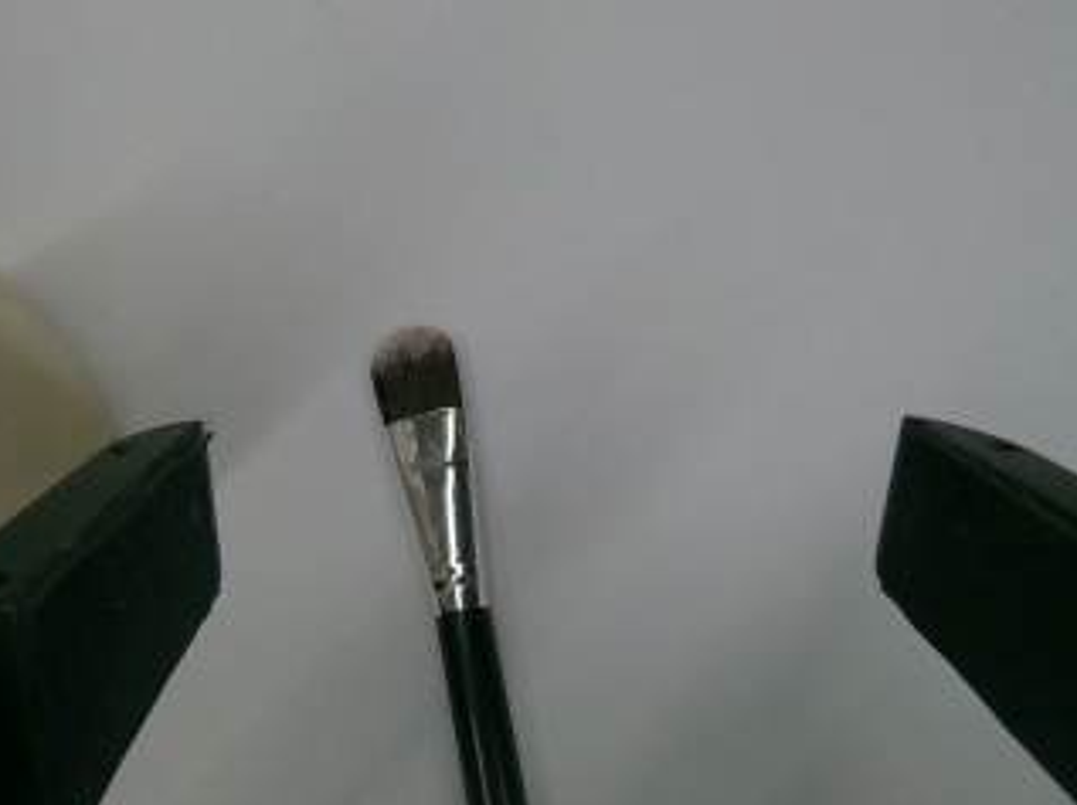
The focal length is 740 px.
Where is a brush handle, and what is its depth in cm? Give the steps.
Position in the image: (463, 626)
Edges: (452, 719), (509, 709)
Span in pixels = √((509 − 452)² + (719 − 709)²) = 58 px
Real span ≈ 1.2 cm
Distance = focal length × real span ÷ span in pixels = 740 × 1.2 ÷ 58 = 15.3 cm
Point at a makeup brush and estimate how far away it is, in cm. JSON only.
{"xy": [412, 365], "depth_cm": 17.6}
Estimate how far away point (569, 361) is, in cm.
17.9
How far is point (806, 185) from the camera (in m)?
0.188
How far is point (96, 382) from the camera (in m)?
0.192
